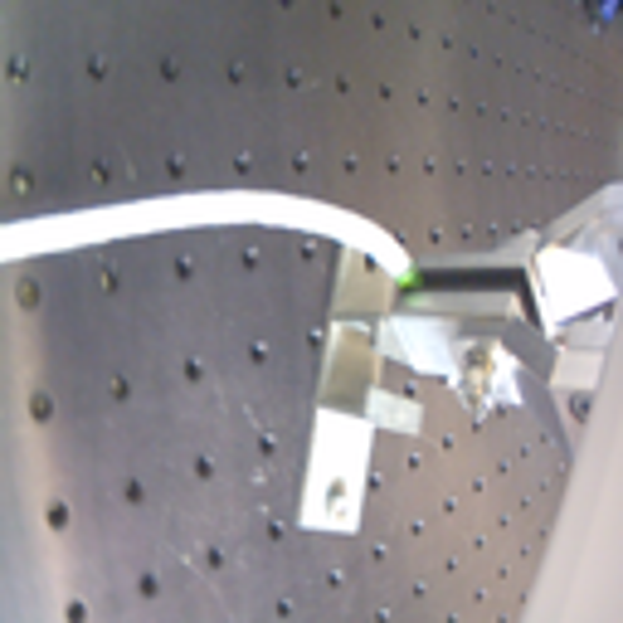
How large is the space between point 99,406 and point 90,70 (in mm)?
75

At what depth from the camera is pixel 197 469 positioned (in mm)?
161

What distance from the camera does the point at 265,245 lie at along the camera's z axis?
0.178 meters

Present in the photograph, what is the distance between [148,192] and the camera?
152 mm

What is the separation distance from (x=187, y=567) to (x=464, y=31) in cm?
23.3

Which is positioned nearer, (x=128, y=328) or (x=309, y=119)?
(x=128, y=328)

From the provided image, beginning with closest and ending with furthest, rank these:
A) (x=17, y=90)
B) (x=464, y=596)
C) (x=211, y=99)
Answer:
(x=17, y=90), (x=211, y=99), (x=464, y=596)

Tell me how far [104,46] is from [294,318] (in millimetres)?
95

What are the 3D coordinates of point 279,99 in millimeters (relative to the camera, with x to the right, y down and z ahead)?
(-10, -59, 182)

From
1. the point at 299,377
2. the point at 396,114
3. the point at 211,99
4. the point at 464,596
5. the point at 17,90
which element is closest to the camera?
the point at 17,90

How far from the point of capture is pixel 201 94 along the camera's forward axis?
0.535ft

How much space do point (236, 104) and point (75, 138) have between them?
0.056 meters

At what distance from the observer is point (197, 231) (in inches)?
6.39

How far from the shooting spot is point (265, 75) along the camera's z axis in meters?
0.178

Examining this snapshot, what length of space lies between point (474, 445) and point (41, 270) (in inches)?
8.07

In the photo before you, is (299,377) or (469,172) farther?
(469,172)

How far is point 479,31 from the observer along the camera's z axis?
26.0 centimetres

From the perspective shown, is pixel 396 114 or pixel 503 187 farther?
pixel 503 187

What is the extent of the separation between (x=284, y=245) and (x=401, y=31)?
0.102 meters

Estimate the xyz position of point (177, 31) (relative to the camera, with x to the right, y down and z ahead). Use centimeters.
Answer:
(-4.3, -7.0, 15.8)

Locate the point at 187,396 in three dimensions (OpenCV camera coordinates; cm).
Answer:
(-3.8, 1.9, 15.9)

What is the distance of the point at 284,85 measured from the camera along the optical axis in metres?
0.183

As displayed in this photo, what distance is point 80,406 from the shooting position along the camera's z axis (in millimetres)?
139
